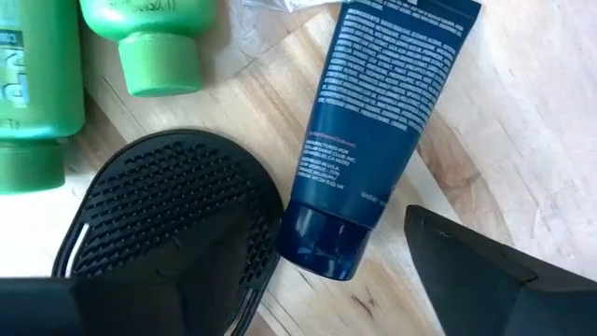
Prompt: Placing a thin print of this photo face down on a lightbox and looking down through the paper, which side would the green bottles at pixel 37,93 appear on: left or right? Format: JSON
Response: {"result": "right"}

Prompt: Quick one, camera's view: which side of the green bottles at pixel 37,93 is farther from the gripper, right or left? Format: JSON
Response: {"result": "left"}

